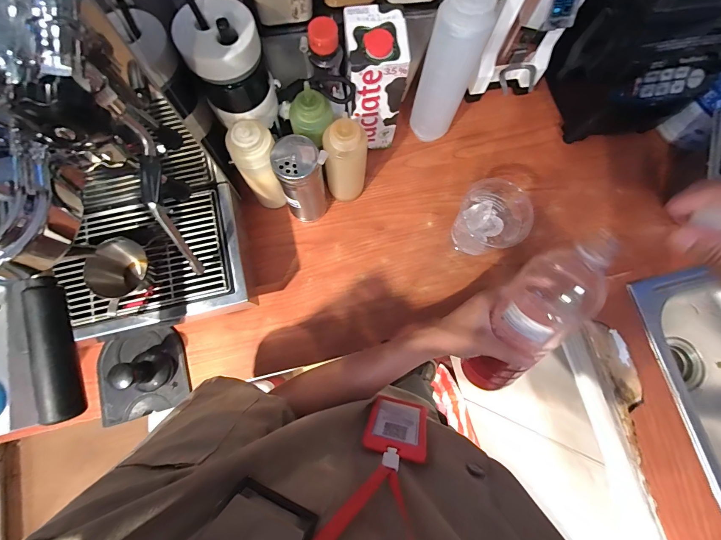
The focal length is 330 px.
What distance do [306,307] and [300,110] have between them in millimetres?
285

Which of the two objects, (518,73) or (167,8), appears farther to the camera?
(518,73)

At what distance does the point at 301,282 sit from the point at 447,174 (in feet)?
1.041

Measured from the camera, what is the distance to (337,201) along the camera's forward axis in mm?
561

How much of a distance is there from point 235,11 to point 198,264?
0.281 metres

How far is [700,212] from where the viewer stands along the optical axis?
0.207m

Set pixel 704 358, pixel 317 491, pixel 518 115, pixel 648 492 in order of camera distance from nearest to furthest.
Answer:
1. pixel 317 491
2. pixel 648 492
3. pixel 518 115
4. pixel 704 358

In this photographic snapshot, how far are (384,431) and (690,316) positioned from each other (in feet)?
2.695

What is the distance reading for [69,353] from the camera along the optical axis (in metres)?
0.289

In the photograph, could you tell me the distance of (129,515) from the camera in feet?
0.588

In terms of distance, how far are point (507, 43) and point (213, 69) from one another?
44.0 centimetres

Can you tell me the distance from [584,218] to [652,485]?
16.15 inches

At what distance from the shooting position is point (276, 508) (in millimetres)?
225

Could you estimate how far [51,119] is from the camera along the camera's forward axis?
210 mm

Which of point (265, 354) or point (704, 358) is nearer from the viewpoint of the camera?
point (265, 354)

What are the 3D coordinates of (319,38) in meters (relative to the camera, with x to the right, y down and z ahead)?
(-0.049, -0.277, 0.391)

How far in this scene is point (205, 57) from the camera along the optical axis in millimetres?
329

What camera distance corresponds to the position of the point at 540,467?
33.99 inches

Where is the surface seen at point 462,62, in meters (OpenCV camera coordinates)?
(0.132, -0.267, 0.422)

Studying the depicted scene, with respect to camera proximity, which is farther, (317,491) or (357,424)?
(357,424)

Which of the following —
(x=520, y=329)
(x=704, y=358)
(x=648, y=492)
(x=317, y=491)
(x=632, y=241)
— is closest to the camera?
(x=317, y=491)

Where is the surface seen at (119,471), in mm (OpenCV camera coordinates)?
(-173, 145, 234)

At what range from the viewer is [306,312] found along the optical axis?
524mm
